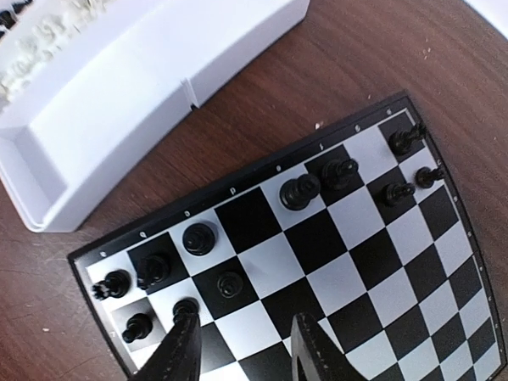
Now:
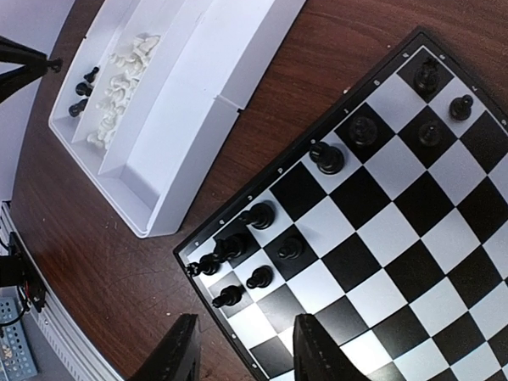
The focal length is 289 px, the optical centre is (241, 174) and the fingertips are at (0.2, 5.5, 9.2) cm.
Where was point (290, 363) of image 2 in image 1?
out of view
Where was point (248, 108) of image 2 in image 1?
[203, 107]
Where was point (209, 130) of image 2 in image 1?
[160, 117]
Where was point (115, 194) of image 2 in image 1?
[6, 161]
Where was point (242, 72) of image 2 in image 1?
[219, 65]
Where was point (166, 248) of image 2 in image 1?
[55, 247]
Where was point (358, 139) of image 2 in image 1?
[331, 180]
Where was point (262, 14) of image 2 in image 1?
[259, 16]
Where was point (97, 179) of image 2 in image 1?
out of view
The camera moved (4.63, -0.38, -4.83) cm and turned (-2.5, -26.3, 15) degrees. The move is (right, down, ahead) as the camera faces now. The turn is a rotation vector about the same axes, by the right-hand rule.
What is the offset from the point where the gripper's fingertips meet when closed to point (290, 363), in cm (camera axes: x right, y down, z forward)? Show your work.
In image 1: out of view, so can't triangulate
Depth: about 18.9 cm
Right of the camera: about 3.8 cm
Down from the camera: about 14.6 cm
Offset = (right, down, depth) - fingertips = (3.8, 14.6, 18.9) - (0.2, 5.5, 9.2) = (3.6, 9.1, 9.7) cm
Is that point where the fingertips would close? no
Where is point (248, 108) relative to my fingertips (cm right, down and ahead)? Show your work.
In image 1: (203, 107)
Lens distortion: small
Corrected for the turn = (203, 107) rotated by (2.5, 26.3, -15) degrees = (319, 86)
Shift in x = 319 - 248 = 71 px
Pixels from centre = 319 - 241 = 78 px
Depth = (focal length * move right - pixels from centre * move ahead) / shift = (289 * 4.63 - 78 * (-4.83)) / 71 = (1338.07 - (-376.74)) / 71 = 1714.81 / 71 = 24.2 cm
Right of the camera: about 0.5 cm
Down from the camera: about -5.7 cm
Offset = (right, down, depth) - fingertips = (0.5, -5.7, 24.2) - (0.2, 5.5, 9.2) = (0.3, -11.2, 15.0) cm
Is that point where the fingertips would close? no
